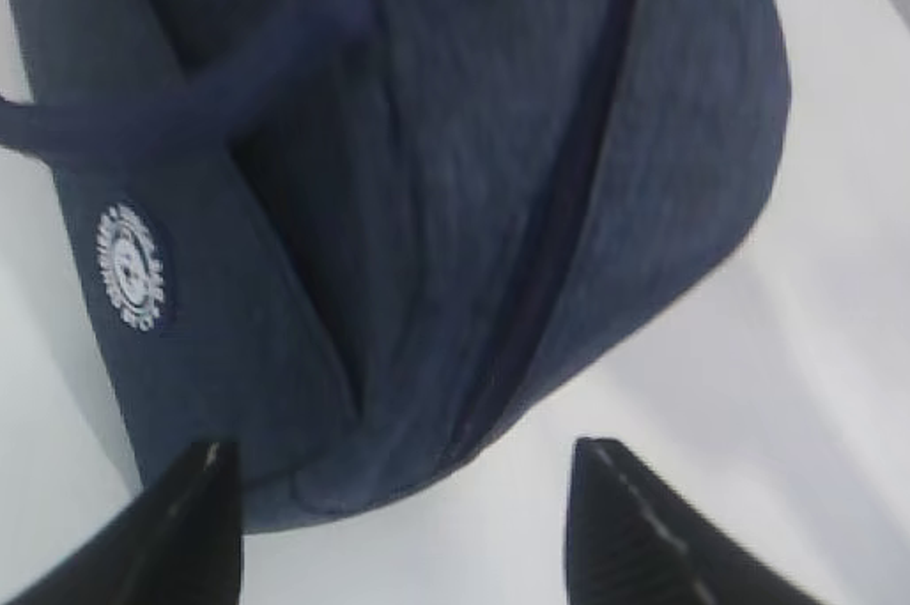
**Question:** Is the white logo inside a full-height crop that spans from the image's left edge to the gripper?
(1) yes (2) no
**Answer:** 1

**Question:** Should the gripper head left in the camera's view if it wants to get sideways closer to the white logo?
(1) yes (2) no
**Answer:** 1

